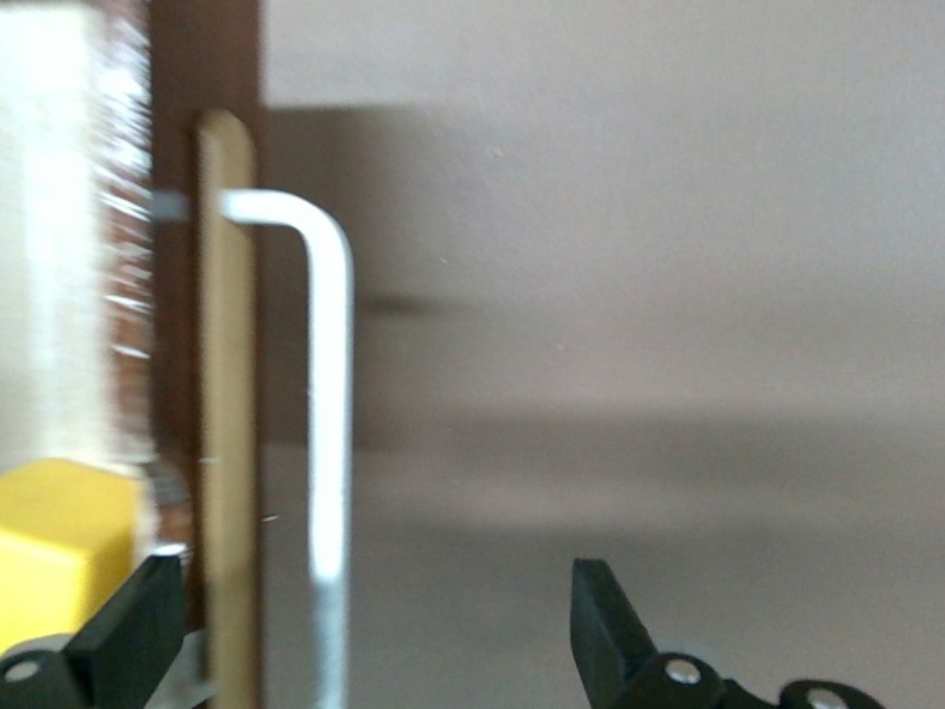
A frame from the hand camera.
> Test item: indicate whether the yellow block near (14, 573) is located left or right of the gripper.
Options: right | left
left
